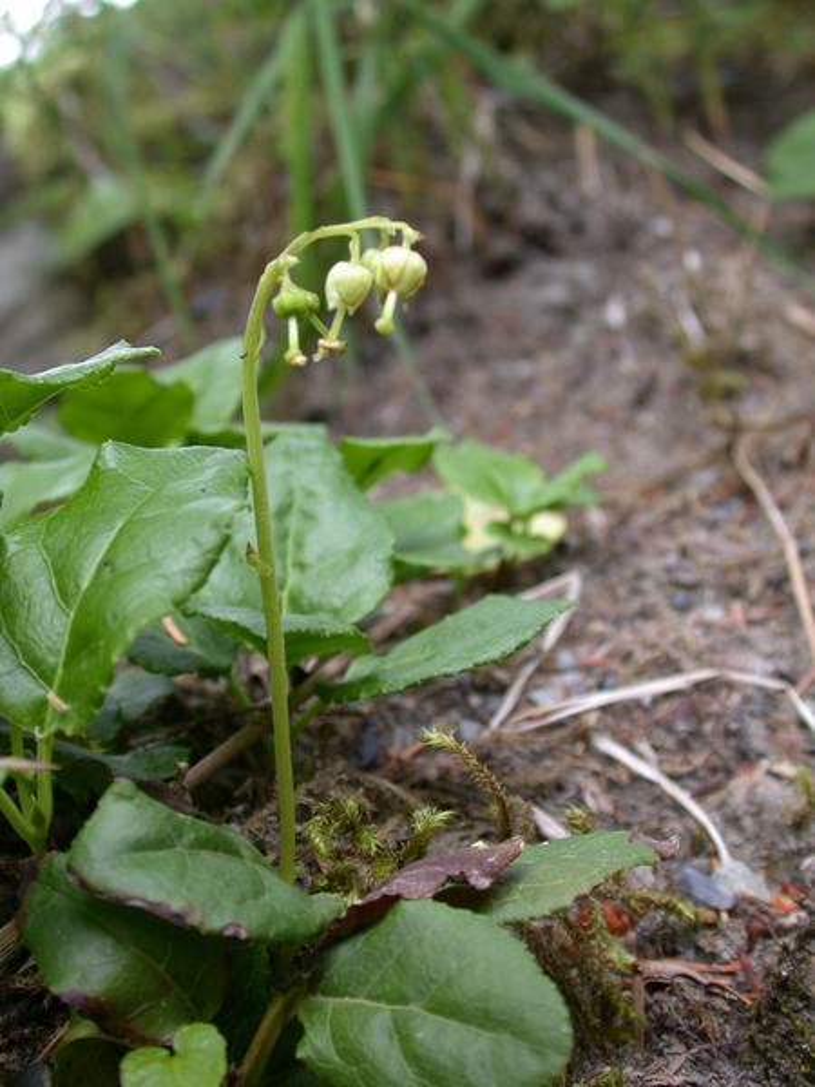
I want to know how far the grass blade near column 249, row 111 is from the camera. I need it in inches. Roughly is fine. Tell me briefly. 18 inches from the camera.
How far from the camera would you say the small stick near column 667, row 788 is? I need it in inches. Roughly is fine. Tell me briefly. It's about 11 inches away.
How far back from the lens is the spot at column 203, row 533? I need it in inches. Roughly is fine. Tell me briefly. 8 inches or so.
